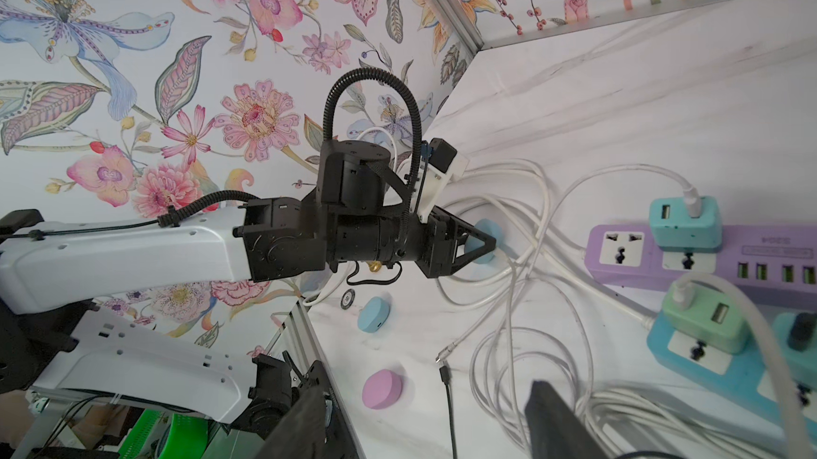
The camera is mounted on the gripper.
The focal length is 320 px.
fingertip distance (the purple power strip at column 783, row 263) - 29.0 cm
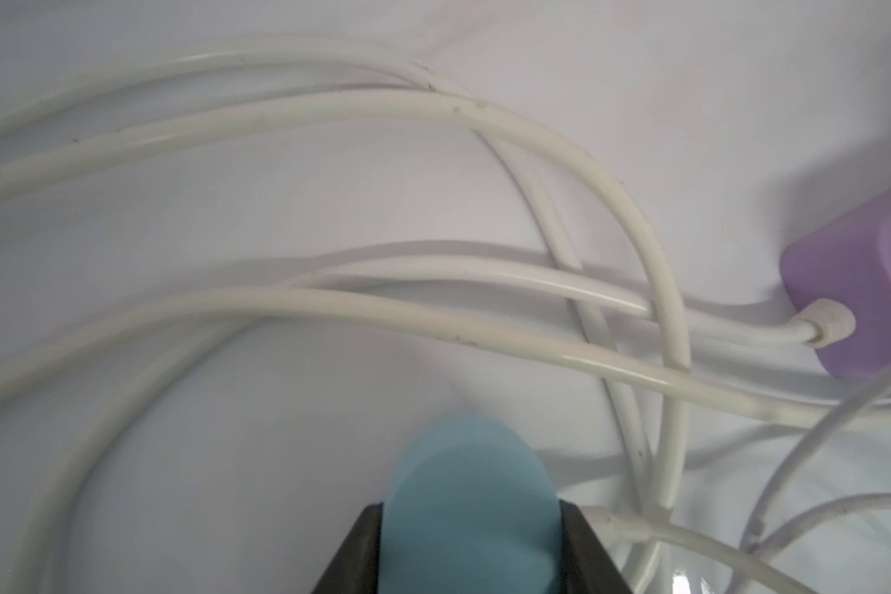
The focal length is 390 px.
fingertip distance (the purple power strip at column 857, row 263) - 13.4 cm
